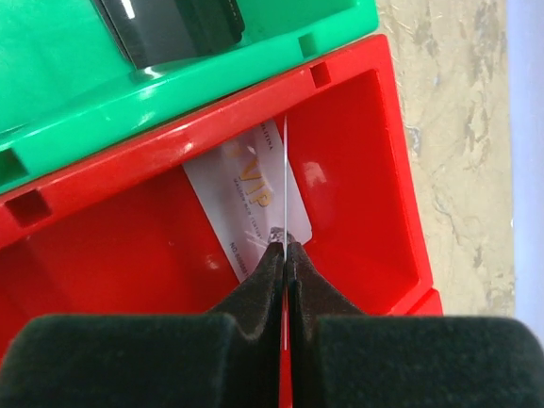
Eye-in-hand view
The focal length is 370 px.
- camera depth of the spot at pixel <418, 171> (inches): 11
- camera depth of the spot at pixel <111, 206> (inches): 6
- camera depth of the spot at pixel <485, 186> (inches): 13
